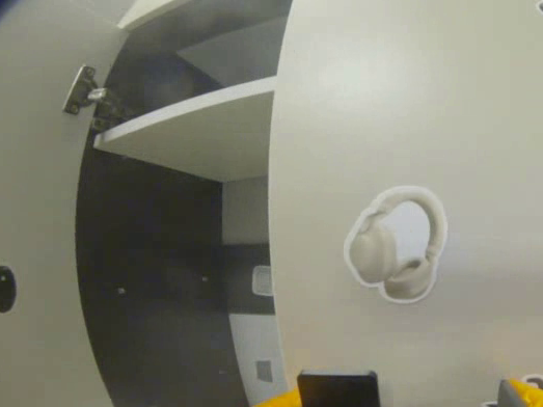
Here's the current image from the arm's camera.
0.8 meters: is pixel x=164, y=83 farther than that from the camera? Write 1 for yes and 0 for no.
0
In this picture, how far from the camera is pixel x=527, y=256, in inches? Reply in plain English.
The estimated depth of pixel x=527, y=256 from the camera is 4.3 inches.
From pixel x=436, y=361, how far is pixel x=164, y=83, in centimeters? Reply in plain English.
Going straight from pixel x=436, y=361 to pixel x=164, y=83 covers 45.8 centimeters.
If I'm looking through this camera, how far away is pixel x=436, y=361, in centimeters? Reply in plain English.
In camera coordinates, pixel x=436, y=361 has a depth of 12.0 centimeters.
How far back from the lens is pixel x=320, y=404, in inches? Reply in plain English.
The camera is separated from pixel x=320, y=404 by 4.5 inches.
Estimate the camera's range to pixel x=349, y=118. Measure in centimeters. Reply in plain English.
Seen from the camera, pixel x=349, y=118 lies at a depth of 15.8 centimeters.
